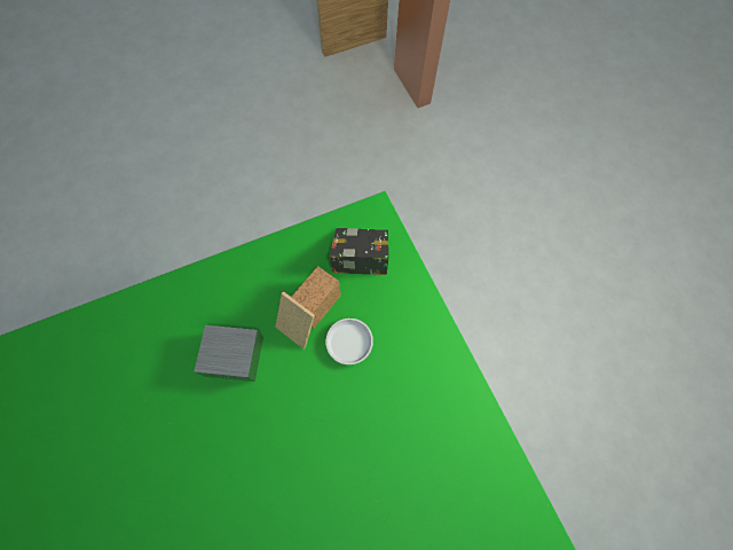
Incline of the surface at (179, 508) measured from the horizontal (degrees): 0
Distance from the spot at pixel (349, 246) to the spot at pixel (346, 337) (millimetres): 152
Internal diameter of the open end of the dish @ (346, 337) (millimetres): 72
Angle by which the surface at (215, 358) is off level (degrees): 0
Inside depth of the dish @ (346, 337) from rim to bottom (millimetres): 11
